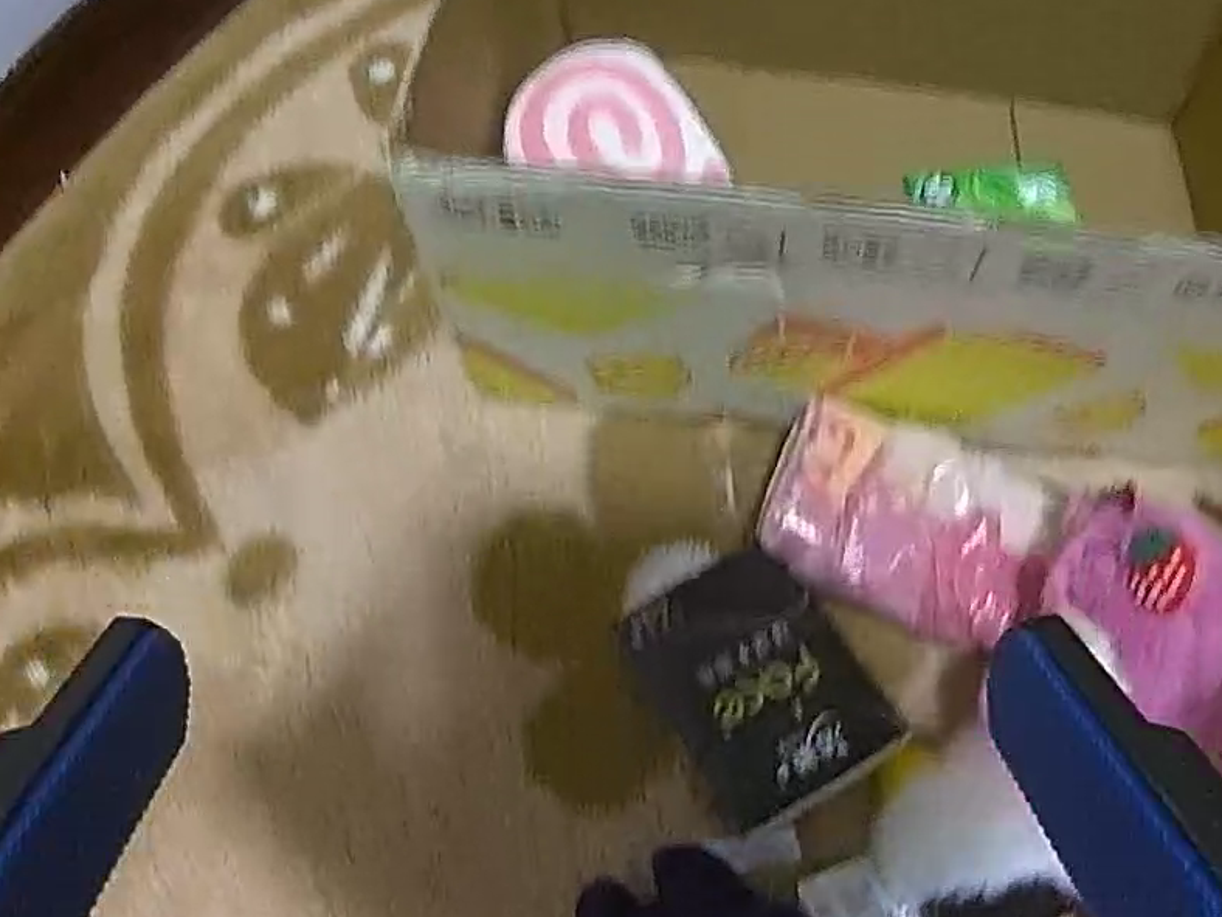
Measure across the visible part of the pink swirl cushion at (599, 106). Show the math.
Real size ≈ 5.4 cm
Opposite edges: (510, 100), (701, 115)
Apparent size = √((701 − 510)² + (115 − 100)²) = 192 px
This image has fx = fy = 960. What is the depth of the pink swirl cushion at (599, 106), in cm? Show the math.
Distance from the camera = focal length × real size ÷ apparent size = 960 × 5.4 ÷ 192 = 27.0 cm
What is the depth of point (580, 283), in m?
0.21
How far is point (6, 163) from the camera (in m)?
0.99
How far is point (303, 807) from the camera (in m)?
0.22
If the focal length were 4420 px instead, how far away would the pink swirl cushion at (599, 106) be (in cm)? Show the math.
Distance from the camera = focal length × real size ÷ apparent size = 4420 × 5.4 ÷ 192 = 124.3 cm
